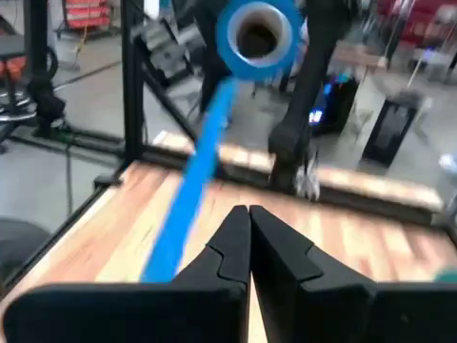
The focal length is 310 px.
- Where in the image do you see the hanging blue bandage, and how far from the camera (in millimeters)?
= x=257, y=37, 194 mm
